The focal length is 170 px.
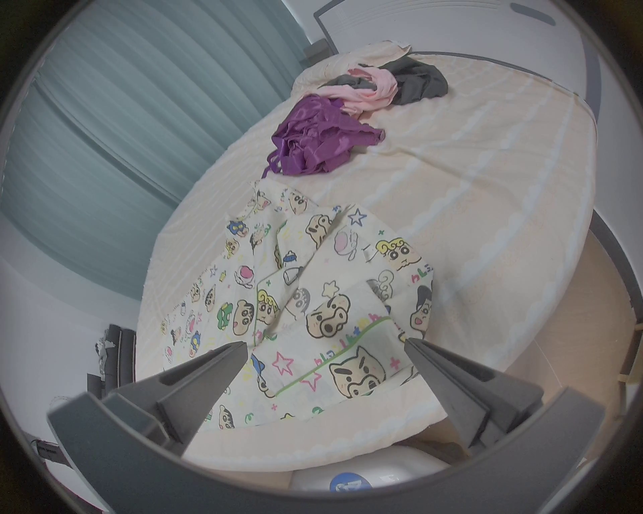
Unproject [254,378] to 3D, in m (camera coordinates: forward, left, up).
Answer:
(0.187, 0.085, -0.156)

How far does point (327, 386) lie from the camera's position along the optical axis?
133mm

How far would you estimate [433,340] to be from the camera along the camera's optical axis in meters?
0.130

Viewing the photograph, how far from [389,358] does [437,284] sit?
8.9 centimetres

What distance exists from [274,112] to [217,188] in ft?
2.045

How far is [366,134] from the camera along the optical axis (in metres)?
0.252

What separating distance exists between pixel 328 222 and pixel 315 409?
0.682 ft

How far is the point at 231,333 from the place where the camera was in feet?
0.769

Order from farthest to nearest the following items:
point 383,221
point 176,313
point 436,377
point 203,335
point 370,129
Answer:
point 176,313 > point 203,335 > point 370,129 > point 383,221 > point 436,377

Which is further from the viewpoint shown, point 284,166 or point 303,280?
point 284,166

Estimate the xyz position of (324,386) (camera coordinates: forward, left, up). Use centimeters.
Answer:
(13.5, -0.3, -11.6)

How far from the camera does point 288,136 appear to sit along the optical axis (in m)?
0.341

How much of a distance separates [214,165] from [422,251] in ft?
4.044

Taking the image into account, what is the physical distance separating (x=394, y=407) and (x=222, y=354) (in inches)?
5.86

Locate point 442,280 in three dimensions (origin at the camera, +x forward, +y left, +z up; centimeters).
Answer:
(14.7, -11.9, -2.3)

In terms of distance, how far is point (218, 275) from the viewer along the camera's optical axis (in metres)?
0.330

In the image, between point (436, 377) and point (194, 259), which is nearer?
point (436, 377)

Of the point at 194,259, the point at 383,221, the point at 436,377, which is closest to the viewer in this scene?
the point at 436,377

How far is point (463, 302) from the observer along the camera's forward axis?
130 mm

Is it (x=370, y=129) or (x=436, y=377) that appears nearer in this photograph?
(x=436, y=377)

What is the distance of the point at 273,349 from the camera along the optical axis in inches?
6.82

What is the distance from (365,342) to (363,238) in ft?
0.405

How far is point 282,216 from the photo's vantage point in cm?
28.1
